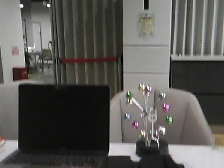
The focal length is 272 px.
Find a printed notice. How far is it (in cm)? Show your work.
Location: (147, 25)
Edges: (146, 12), (146, 36)
Size in the image = 36 - 12 = 24 px
Real size ≈ 28.5 cm
Distance from the camera = focal length × real size / size in the image = 272 × 28.5 / 24 = 323.0 cm
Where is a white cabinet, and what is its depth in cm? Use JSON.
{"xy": [147, 8], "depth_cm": 328.6}
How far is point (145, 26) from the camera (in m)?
3.356
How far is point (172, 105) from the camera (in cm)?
109.7
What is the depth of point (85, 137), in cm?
88.0
